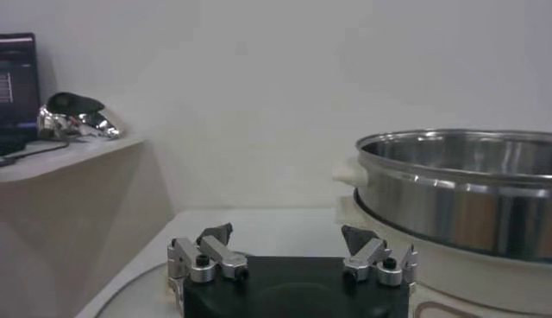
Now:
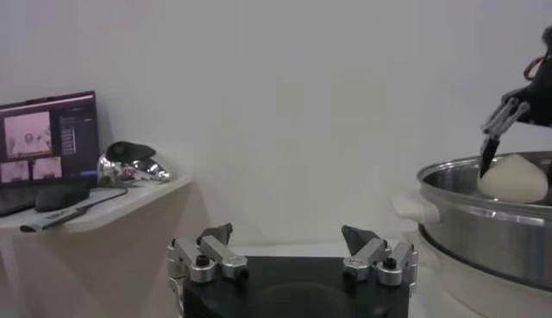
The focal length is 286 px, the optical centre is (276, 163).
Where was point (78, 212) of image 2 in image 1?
[6, 161]
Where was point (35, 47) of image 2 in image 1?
out of view
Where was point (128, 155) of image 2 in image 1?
[73, 107]
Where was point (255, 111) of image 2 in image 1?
[214, 70]
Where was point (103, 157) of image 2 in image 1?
[43, 108]
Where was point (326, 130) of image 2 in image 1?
[285, 97]
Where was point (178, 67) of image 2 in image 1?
[132, 15]
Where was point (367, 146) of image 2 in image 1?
[325, 116]
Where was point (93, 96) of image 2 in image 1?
[32, 39]
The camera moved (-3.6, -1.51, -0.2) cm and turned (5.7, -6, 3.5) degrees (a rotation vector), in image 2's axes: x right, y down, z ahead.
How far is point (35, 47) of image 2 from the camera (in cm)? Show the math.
Same point in image 1: out of view, so can't triangulate
Depth by eye ≈ 87.1 cm
